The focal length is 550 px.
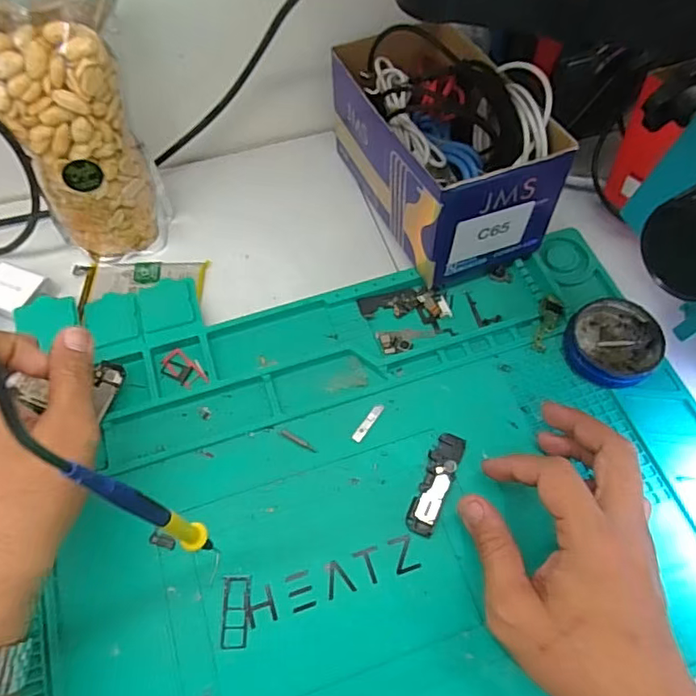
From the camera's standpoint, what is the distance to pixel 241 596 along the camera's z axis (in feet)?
1.043

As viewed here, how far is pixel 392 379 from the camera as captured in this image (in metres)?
0.384

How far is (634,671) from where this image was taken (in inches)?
9.81

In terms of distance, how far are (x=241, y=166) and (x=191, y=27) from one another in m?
0.115

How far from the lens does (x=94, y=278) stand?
16.69 inches

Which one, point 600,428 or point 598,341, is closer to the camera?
point 600,428

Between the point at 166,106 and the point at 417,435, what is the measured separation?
1.052 feet

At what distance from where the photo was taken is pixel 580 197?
1.543 ft

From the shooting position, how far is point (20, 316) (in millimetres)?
389

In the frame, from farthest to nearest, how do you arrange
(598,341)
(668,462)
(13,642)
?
(598,341) > (668,462) > (13,642)

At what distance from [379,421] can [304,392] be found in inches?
2.18

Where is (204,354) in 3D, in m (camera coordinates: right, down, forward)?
(-0.102, 0.004, 0.389)

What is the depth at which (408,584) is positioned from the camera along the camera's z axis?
1.061 ft

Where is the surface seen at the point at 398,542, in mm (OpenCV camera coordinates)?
(31, 118, 333)

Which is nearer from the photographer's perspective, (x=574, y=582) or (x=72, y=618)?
(x=574, y=582)

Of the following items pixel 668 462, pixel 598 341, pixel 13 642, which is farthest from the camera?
pixel 598 341

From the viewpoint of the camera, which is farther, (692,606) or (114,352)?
(114,352)

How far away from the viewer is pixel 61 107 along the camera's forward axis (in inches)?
12.85

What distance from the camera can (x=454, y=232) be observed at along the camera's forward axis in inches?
14.40

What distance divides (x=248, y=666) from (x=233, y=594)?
1.49 inches

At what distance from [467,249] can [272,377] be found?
0.164 m

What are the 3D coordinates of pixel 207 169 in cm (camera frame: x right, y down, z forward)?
(-12.4, -15.7, 48.4)

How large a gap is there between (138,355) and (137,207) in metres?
0.111
